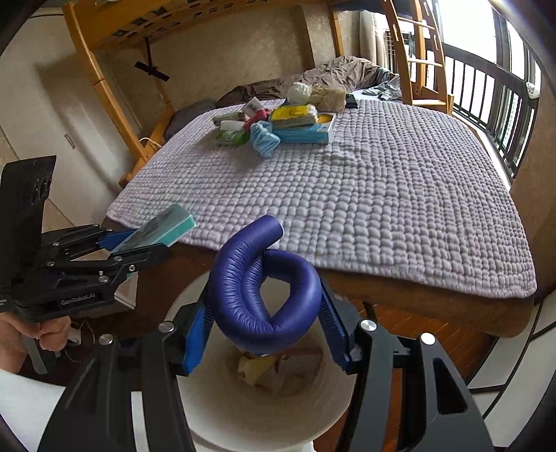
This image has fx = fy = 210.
Compute the depth of the purple tube in camera coordinates. Report lengths in cm. Roughly is fine. Answer: roughly 11 cm
